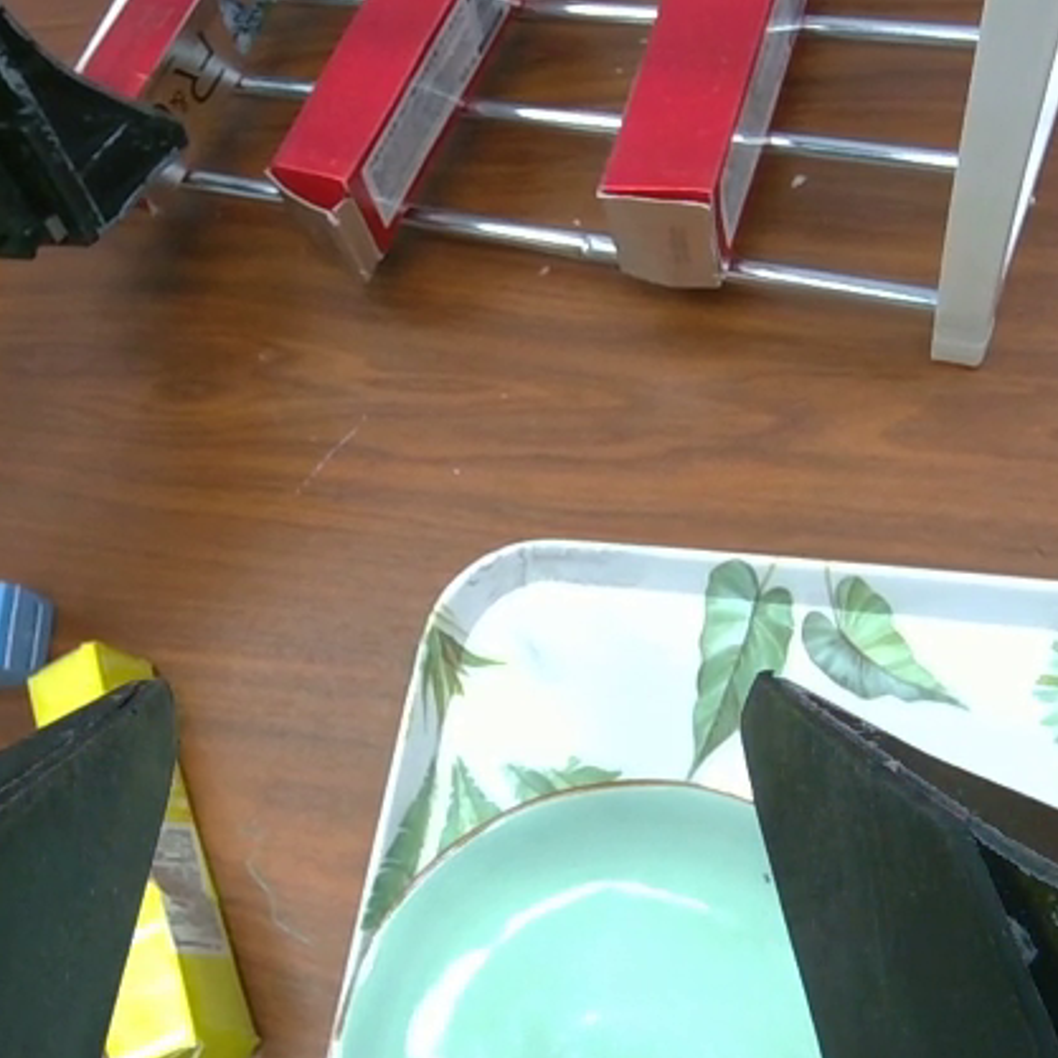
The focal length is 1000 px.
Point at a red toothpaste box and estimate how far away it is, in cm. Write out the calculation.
Location: (402, 69)
Edges: (333, 52), (454, 116)
Size in the image = √((454 - 333)² + (116 - 52)²) = 137 px
Physical size ≈ 5.5 cm
Distance = focal length × physical size / size in the image = 1000 × 5.5 / 137 = 40.1 cm
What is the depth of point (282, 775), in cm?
38.8
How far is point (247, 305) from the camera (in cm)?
47.3
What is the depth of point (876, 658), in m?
0.331
